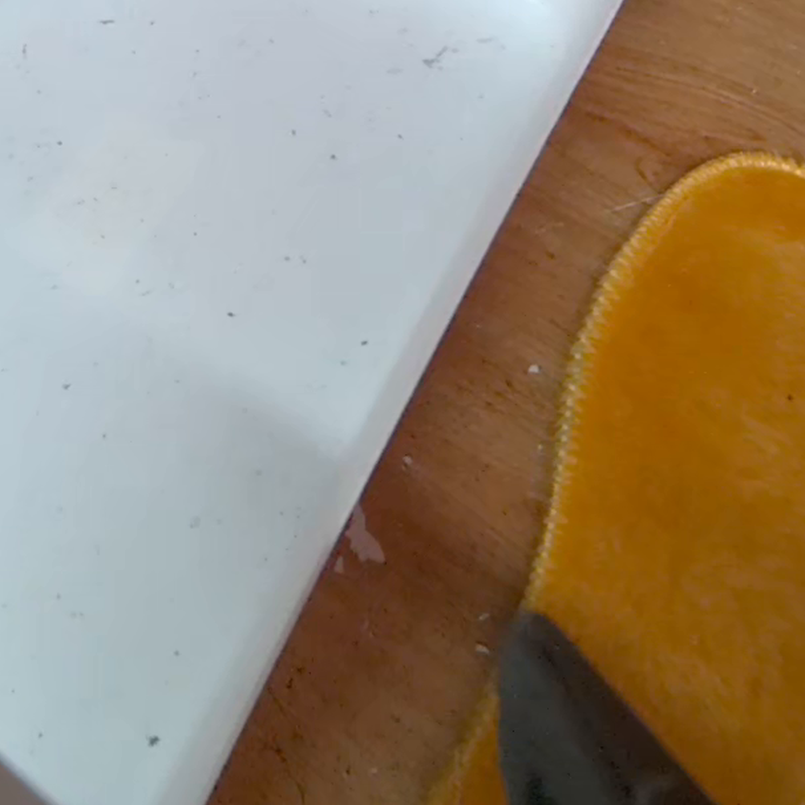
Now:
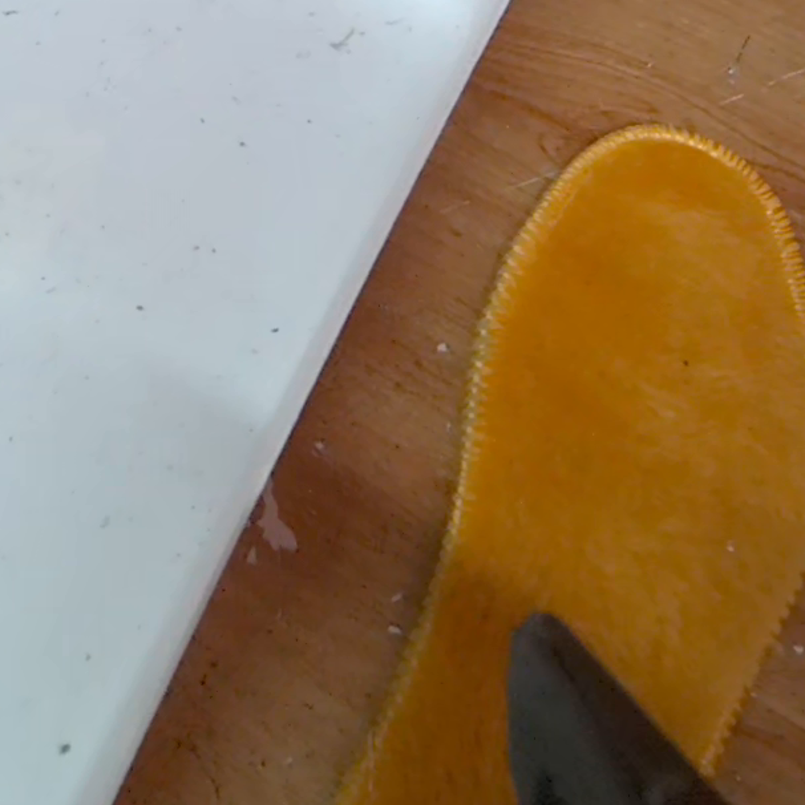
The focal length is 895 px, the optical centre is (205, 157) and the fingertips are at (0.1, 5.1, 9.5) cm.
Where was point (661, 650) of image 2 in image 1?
[759, 689]
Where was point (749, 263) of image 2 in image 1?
out of view
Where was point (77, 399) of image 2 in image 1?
[168, 401]
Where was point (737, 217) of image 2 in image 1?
out of view
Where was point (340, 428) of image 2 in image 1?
[430, 444]
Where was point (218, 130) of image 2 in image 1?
[310, 143]
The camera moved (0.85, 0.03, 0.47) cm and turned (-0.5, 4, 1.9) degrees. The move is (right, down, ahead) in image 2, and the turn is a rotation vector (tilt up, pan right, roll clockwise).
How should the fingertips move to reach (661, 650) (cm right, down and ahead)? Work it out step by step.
Same point in image 1: (759, 689)
Lens distortion: small
Corrected for the turn = (759, 689) rotated by (0.5, -4, -1.9) degrees = (690, 641)
Shift in x = 690 - 661 = 29 px
Pixels from centre = 690 - 205 = 485 px
Depth = (focal length * move right - pixels from centre * move ahead) / shift = (895 * 0.85 - 485 * 0.47) / 29 = (760.75 - 227.95) / 29 = 532.8 / 29 = 18.4 cm
Right of the camera ≈ 9.4 cm
Down from the camera ≈ 9.5 cm
Offset = (right, down, depth) - fingertips = (9.4, 9.5, 18.4) - (0.1, 5.1, 9.5) = (9.3, 4.4, 8.9) cm
Between the fingers? no
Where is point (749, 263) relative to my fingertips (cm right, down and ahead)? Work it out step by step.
Same point in image 1: out of view, so can't triangulate
Depth by eye ≈ 23.1 cm
Right of the camera = (x - centre x) * depth / focal length = (749 - 205) * 23.1 / 895 = 14.0 cm
Down from the camera = (y - centre y) * depth / focal length = (263 - 157) * 23.1 / 895 = 2.7 cm
Offset = (right, down, depth) - fingertips = (14.0, 2.7, 23.1) - (0.1, 5.1, 9.5) = (13.9, -2.4, 13.6) cm
Between the fingers? no
